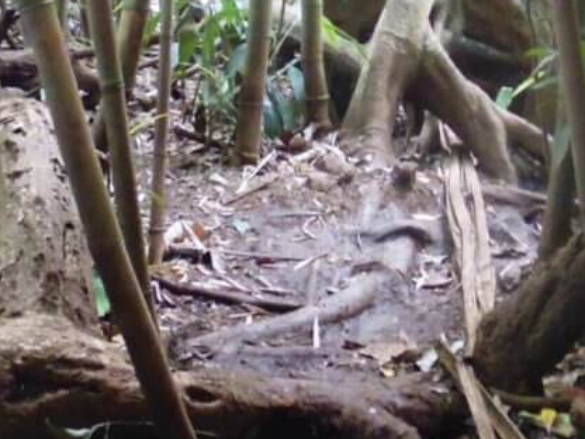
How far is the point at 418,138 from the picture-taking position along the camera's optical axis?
4.01 meters

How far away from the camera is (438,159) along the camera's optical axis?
376 centimetres

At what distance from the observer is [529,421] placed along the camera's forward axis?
1865mm

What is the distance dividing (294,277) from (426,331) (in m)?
0.51

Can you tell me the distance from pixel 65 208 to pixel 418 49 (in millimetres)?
1807

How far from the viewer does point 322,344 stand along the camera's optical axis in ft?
7.87

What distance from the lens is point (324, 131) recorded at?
377 cm

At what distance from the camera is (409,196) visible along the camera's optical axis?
328cm

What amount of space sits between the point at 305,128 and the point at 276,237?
2.54 feet

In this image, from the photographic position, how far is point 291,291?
2780 mm

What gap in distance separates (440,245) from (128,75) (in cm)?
120

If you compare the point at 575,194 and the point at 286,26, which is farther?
the point at 286,26

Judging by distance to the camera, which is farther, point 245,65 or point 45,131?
point 245,65

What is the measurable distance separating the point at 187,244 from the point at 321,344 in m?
0.70

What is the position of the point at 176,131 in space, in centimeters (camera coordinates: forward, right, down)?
(377, -39, -29)

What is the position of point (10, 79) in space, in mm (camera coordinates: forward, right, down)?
(3655, -908, -451)

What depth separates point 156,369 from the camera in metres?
1.51

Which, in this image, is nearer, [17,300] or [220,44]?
[17,300]

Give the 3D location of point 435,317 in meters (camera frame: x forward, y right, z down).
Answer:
(2.55, 0.32, 0.22)

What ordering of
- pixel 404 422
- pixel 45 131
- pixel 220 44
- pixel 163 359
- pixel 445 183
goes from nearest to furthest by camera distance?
1. pixel 163 359
2. pixel 404 422
3. pixel 45 131
4. pixel 445 183
5. pixel 220 44

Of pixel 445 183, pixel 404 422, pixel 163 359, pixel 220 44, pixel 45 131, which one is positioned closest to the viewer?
pixel 163 359

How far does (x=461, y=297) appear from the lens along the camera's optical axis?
2.59 meters

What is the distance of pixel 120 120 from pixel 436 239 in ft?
5.19
